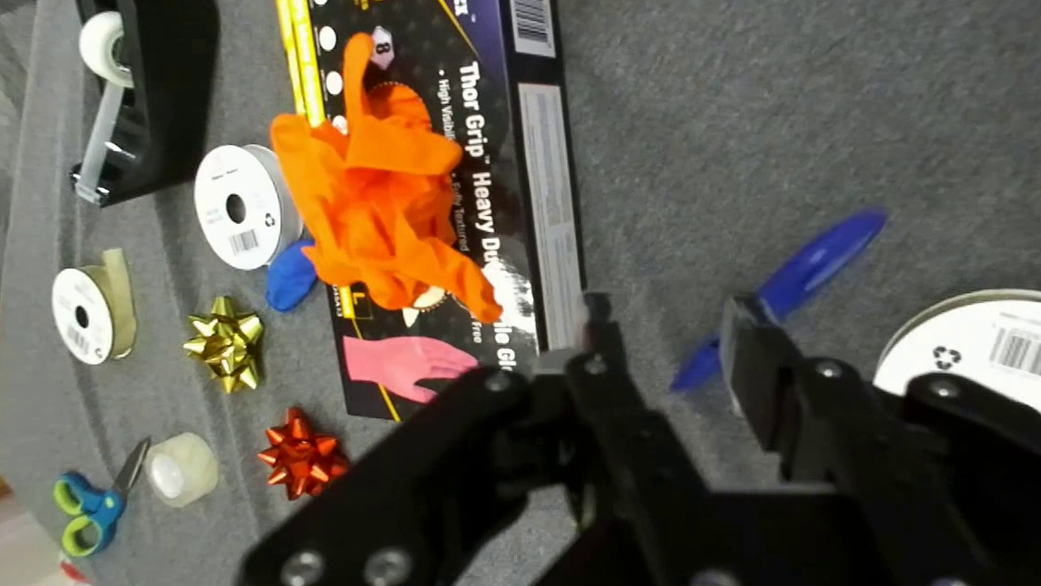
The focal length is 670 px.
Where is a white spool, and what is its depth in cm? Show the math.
Pixel: (247, 210)
Edges: (220, 146), (267, 264)
Size in pixels = √((267 − 220)² + (264 − 146)²) = 127 px
Real size ≈ 8.3 cm
Distance from the camera = focal length × real size / size in pixels = 670 × 8.3 / 127 = 43.8 cm
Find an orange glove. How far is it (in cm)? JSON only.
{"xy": [367, 179], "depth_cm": 28.0}
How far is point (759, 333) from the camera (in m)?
0.14
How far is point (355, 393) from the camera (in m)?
0.37
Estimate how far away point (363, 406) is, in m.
0.37
